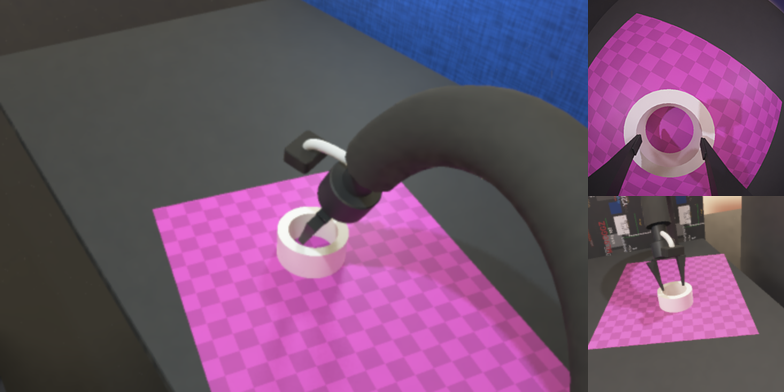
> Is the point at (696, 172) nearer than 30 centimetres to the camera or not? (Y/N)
Y.
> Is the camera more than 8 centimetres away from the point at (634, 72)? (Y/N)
Y.
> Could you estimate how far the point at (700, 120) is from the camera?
Close to 11.9 centimetres.
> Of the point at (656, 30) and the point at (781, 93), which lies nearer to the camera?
The closer one is the point at (656, 30).
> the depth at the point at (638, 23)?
Approximately 17.9 centimetres.
